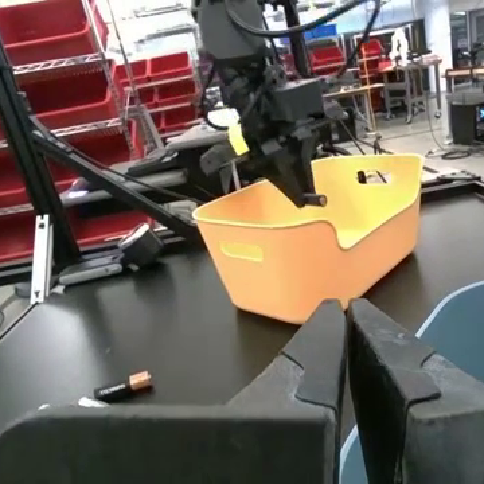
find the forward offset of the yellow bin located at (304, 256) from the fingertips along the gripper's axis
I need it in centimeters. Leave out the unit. 29.1
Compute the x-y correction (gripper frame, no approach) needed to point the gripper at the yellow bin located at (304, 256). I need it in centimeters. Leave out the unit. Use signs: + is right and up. [-0.3, -10.2]
